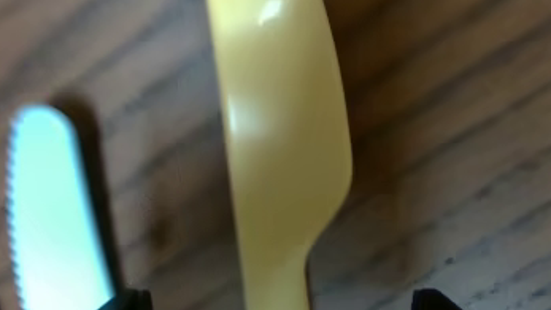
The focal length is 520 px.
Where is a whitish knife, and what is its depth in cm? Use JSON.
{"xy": [61, 267], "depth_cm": 10.7}
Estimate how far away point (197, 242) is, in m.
0.107
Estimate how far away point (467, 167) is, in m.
0.099
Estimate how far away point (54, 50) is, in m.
0.101
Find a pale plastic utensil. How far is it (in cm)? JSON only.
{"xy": [280, 77], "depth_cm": 9.4}
